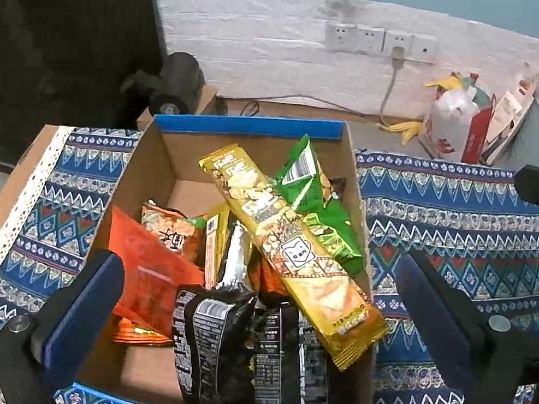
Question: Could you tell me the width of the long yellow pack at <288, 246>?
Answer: 3.9 centimeters

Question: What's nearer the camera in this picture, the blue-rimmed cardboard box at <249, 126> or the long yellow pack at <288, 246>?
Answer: the long yellow pack

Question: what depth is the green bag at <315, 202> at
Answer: 28.5 centimeters

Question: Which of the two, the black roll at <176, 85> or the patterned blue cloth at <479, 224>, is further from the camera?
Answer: the black roll

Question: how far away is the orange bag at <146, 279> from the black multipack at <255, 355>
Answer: 9.7 centimeters

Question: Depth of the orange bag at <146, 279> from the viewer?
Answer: 22.8 centimeters

